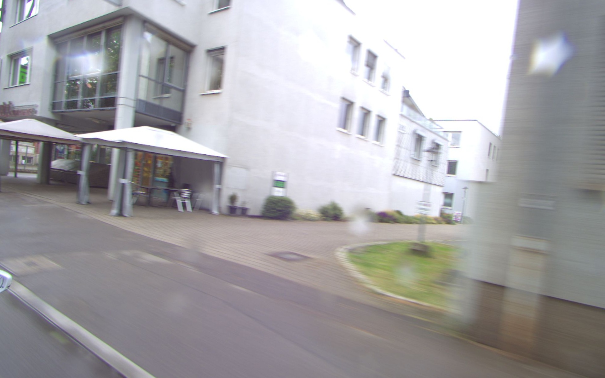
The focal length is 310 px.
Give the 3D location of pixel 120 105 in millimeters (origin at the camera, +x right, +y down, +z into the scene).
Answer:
(-6667, -3225, 11331)

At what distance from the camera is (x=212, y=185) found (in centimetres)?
1229

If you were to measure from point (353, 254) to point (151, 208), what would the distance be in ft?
24.0

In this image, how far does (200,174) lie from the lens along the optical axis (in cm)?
1254

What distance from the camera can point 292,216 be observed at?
46.8ft

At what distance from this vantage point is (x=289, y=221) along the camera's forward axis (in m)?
12.8

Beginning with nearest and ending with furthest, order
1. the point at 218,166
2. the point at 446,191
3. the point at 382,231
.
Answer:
the point at 218,166 < the point at 382,231 < the point at 446,191

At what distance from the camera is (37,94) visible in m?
14.4

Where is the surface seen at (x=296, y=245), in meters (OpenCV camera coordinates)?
(-0.20, 1.18, 7.93)

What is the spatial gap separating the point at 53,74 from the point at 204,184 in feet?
30.5

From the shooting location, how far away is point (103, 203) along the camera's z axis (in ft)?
35.6

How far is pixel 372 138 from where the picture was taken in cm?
1930

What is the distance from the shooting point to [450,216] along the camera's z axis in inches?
1231

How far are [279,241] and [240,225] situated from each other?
238 cm

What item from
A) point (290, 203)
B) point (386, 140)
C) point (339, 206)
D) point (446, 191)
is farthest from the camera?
point (446, 191)

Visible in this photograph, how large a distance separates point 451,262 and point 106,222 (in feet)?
29.8

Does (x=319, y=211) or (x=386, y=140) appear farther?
(x=386, y=140)

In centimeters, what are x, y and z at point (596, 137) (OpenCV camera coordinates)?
(274, -54, 291)

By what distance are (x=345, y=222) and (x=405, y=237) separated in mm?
3261

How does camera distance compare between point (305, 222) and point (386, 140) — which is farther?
point (386, 140)

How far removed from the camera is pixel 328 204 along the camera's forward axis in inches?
660

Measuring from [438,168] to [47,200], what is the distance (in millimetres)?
26897

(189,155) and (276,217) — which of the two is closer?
(189,155)
